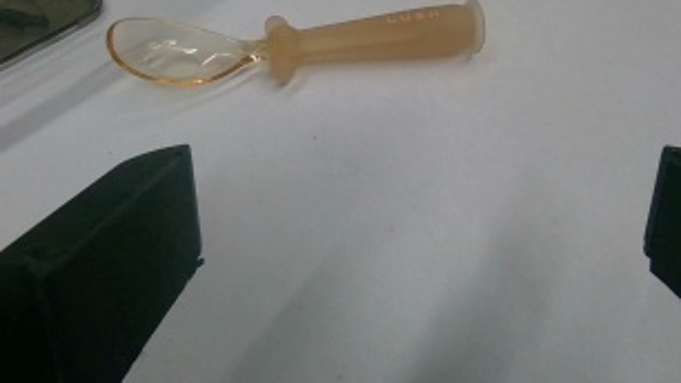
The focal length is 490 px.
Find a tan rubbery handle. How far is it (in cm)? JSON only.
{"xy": [432, 32], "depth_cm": 18.1}
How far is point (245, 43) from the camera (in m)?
0.18
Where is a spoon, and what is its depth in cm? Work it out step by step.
Position in the image: (170, 52)
Edge pixels: (112, 56), (483, 36)
Size in the image = √((483 - 112)² + (56 - 36)²) = 372 px
Physical size ≈ 13.8 cm
Distance = focal length · physical size / size in the image = 490 · 13.8 / 372 = 18.2 cm
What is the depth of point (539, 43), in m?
0.20
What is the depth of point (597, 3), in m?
0.23
